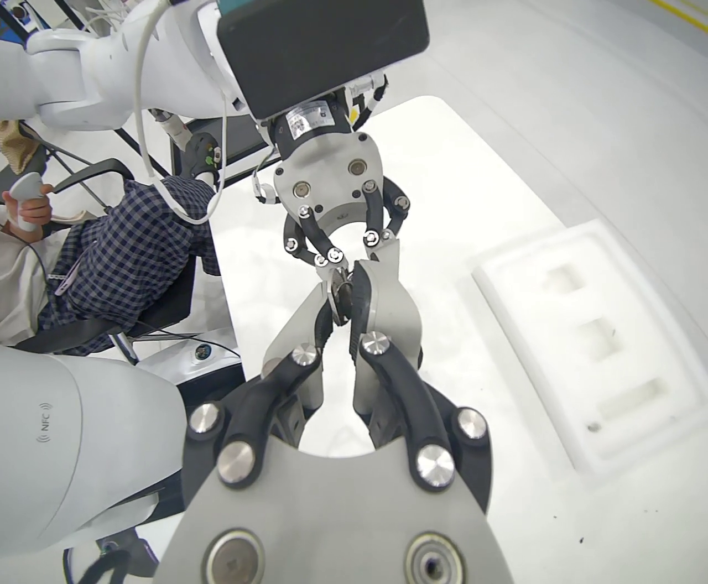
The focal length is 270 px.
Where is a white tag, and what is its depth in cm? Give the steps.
Position in the image: (316, 114)
Edges: (288, 126), (329, 111)
Apparent span = √((329 - 288)² + (126 - 111)²) = 44 px
Real span ≈ 2.9 cm
Depth = focal length × real span / apparent span = 270 × 2.9 / 44 = 17.8 cm
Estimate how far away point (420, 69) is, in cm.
161.9
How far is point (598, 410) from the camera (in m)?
0.313
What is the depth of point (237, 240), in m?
0.555
